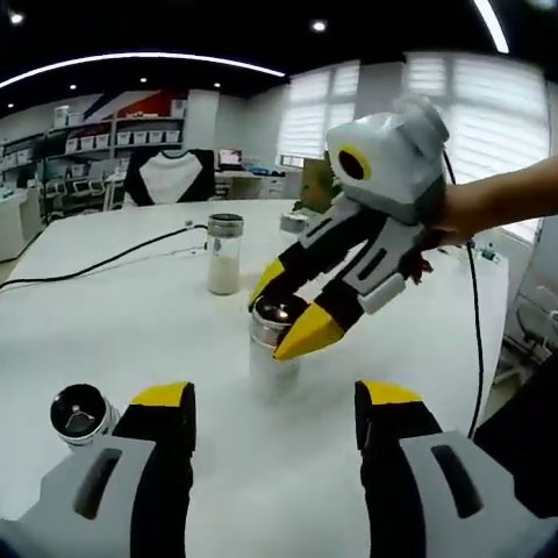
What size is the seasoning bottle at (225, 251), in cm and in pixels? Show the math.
Real size ≈ 12.6 cm
Endpoints: (225, 214), (225, 294)
Size in pixels = 294 - 214 = 80 px
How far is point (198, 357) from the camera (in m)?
0.263
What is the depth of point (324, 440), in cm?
18.6
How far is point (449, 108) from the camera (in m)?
1.532
